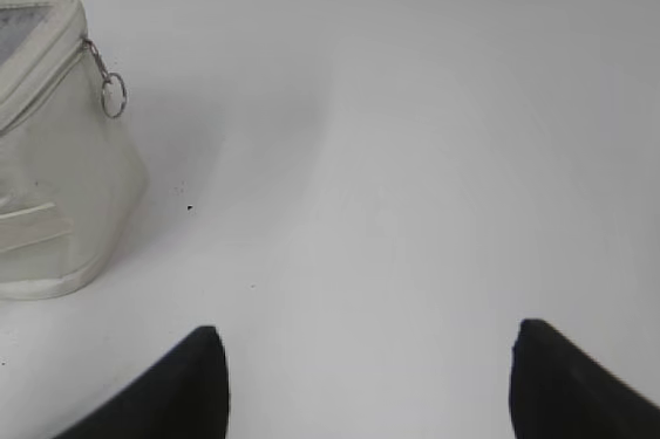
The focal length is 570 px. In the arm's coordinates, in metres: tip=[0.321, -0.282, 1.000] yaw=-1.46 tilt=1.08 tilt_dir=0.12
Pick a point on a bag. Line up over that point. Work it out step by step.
Bag: pixel (59, 190)
Spot straight below the gripper: below the picture
Offset right in the picture ≈ -0.167 m
Offset up in the picture ≈ 0.164 m
Picture right, in the arm's axes = (cos(yaw), sin(yaw)) = (cos(-1.46), sin(-1.46)) = (0.111, -0.994)
Picture up, in the arm's axes = (-sin(yaw), cos(yaw)) = (0.994, 0.111)
Move = offset right × picture right + offset up × picture up = -0.167 × (0.111, -0.994) + 0.164 × (0.994, 0.111) = (0.144, 0.184) m
Goal = tip + move = (0.321, -0.282) + (0.144, 0.184) = (0.465, -0.098) m
Distance to move = √(0.144² + 0.184²) = 0.234 m
Lined up to begin with (within 0.02 m)? 0.234 ≥ 0.02, so no
